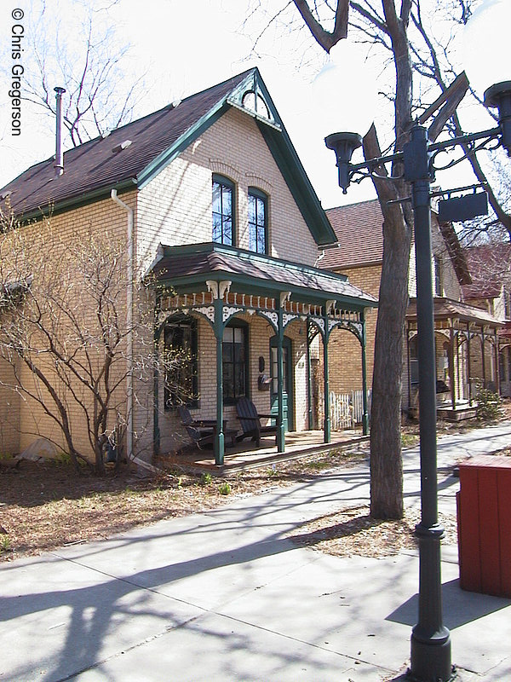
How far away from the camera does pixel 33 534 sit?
7.03 meters

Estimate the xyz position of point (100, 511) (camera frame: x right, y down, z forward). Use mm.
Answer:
(-2084, 2289, 8094)

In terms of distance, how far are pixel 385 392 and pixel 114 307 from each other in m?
4.83

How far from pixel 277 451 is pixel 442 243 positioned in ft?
44.3

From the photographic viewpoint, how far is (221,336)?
10234 mm

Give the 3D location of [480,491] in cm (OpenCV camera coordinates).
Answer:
(192, 128, 513)

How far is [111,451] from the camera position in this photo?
1084 centimetres

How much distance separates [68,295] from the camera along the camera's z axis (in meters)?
11.5

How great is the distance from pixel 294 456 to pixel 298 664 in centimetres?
798

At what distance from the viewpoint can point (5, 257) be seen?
31.2 feet

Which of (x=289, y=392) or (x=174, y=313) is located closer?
(x=174, y=313)

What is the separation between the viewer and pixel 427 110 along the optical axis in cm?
809

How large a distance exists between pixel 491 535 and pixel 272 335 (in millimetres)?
10241

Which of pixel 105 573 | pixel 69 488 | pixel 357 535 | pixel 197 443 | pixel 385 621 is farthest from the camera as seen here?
pixel 197 443

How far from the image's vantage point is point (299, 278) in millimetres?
12789

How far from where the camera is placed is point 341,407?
16.2 m

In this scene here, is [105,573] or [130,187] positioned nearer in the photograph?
[105,573]

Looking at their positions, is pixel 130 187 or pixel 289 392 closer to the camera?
pixel 130 187

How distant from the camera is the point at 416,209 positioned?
399 cm

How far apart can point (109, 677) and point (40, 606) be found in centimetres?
144

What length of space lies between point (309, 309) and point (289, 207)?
3718 millimetres

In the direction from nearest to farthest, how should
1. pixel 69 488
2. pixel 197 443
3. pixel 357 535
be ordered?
1. pixel 357 535
2. pixel 69 488
3. pixel 197 443

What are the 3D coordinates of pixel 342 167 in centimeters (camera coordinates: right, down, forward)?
(72, -143, 500)
